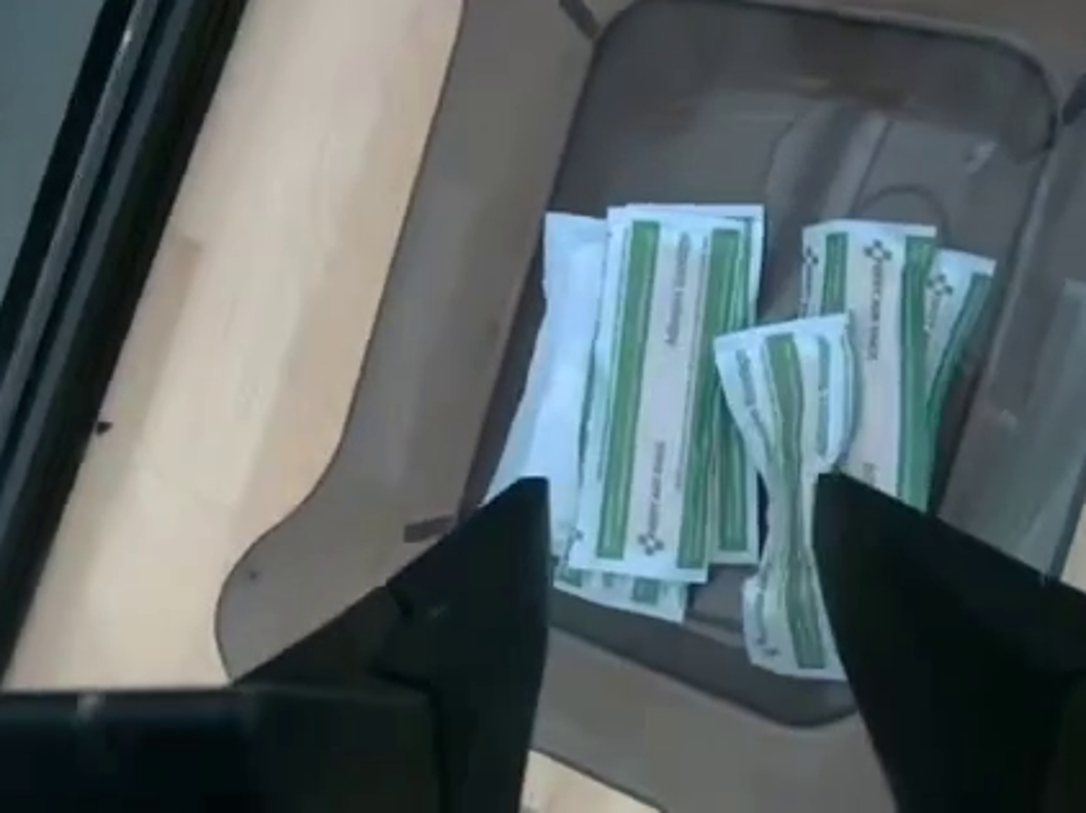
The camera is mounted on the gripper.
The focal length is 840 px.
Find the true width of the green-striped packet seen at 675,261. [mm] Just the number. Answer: 30
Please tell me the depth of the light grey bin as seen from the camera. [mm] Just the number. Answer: 205
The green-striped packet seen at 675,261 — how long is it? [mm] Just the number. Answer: 89
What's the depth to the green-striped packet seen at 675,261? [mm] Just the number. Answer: 206
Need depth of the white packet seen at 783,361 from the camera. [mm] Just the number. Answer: 196
